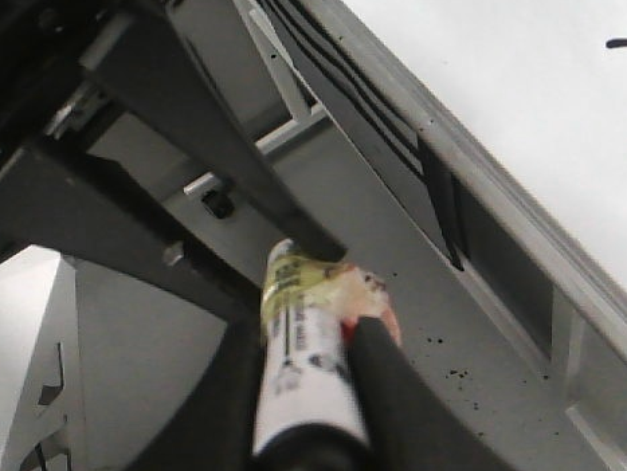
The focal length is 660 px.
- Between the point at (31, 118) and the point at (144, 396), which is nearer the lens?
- the point at (31, 118)
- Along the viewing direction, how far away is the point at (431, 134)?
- 32.1 centimetres
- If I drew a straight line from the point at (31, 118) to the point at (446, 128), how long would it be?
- 20.4 centimetres
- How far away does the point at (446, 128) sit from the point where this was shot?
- 31.5 centimetres
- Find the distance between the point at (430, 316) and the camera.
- 122.6 centimetres
